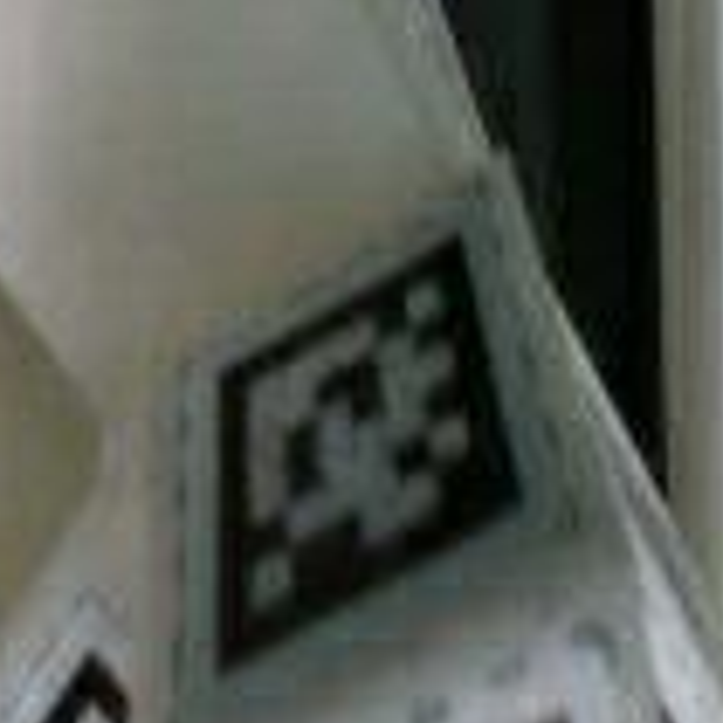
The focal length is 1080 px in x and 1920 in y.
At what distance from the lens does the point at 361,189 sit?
103 mm

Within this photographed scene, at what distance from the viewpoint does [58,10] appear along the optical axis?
0.320 ft

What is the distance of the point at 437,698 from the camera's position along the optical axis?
0.233ft

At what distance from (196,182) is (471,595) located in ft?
0.137

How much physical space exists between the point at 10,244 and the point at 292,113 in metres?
0.028

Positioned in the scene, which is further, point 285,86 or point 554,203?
point 554,203

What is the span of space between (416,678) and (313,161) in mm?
39

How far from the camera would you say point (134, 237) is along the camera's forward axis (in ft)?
0.339

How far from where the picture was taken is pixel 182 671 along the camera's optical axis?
0.079 metres

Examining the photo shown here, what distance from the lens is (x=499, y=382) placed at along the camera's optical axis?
8.3 centimetres

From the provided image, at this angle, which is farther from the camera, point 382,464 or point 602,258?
point 602,258

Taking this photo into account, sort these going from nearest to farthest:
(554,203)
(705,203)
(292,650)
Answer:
(292,650) → (705,203) → (554,203)

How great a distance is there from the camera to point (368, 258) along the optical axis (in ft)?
0.321

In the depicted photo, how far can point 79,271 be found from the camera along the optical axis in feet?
0.342

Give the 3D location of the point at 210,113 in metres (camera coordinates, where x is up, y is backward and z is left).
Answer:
(0.013, -0.101, 0.014)

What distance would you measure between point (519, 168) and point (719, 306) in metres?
0.039

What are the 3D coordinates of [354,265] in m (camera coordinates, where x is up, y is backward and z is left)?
(0.005, -0.098, 0.001)

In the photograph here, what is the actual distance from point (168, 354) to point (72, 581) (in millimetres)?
18

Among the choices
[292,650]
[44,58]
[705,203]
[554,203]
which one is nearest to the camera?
[292,650]

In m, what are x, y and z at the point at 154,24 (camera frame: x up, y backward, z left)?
(0.017, -0.098, 0.019)

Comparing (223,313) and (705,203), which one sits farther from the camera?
(705,203)

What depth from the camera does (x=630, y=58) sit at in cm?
19.9

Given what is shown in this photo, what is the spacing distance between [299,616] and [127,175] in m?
0.036
